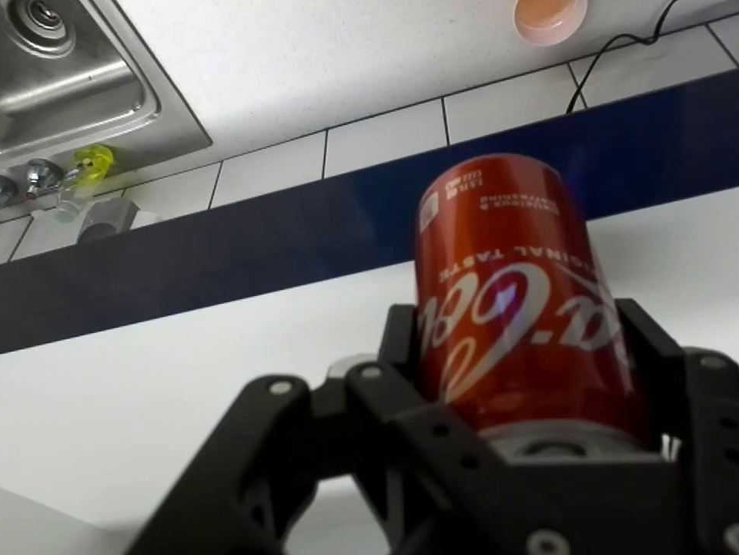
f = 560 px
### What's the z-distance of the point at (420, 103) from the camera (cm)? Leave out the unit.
92.4

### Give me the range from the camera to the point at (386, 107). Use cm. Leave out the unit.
93.1

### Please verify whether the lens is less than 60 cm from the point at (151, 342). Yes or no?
Yes

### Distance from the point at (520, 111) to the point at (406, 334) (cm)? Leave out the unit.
76.9

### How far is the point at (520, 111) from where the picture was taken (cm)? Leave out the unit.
83.4

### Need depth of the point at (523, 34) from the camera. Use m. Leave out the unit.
0.731

